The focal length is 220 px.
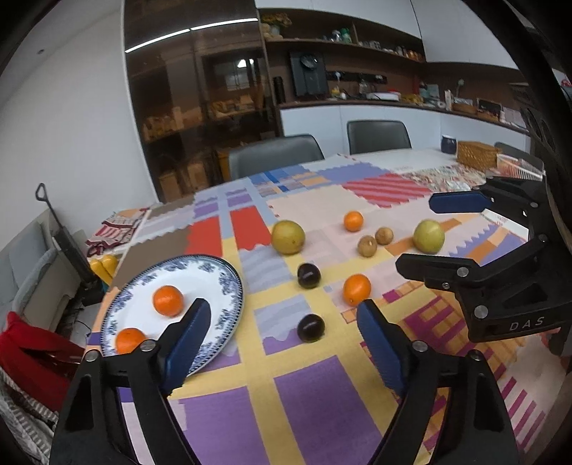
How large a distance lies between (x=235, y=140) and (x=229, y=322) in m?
1.310

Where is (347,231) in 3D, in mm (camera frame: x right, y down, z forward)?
(102, -19, 343)

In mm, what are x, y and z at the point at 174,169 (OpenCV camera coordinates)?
(-692, -468, 1221)

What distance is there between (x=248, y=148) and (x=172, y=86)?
0.801 m

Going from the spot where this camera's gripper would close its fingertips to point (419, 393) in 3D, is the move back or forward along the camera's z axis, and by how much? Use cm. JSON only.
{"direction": "back", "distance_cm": 8.4}

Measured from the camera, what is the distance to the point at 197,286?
0.278 m

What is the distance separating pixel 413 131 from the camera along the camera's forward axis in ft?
4.475

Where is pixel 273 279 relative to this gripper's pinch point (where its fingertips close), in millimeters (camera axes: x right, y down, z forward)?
(-12, 12, 146)

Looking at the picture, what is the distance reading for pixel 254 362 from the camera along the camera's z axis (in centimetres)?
18.3

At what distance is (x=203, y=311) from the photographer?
0.103m

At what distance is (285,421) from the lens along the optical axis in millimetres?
132

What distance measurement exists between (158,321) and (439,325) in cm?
32.2

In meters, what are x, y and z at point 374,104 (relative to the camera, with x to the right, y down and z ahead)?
(0.622, -0.944, 1.185)

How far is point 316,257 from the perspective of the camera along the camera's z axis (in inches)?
11.84

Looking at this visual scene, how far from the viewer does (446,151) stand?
2.533 ft

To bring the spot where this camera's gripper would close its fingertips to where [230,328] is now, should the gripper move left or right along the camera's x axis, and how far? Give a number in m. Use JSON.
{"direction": "left", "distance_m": 0.053}

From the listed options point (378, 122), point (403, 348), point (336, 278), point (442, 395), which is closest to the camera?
point (403, 348)

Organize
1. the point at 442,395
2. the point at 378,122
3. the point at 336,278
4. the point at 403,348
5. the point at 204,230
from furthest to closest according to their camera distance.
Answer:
the point at 378,122, the point at 204,230, the point at 336,278, the point at 442,395, the point at 403,348

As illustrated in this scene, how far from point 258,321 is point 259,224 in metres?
0.221

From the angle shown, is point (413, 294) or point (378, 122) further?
point (378, 122)

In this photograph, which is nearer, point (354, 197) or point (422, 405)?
point (422, 405)

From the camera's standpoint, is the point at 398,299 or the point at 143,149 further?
the point at 143,149

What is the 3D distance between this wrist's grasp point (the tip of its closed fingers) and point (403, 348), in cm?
7.8

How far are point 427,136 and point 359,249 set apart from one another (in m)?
1.851

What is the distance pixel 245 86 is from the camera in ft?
3.637

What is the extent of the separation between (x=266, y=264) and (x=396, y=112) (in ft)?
5.276

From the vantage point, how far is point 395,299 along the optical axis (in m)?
0.215
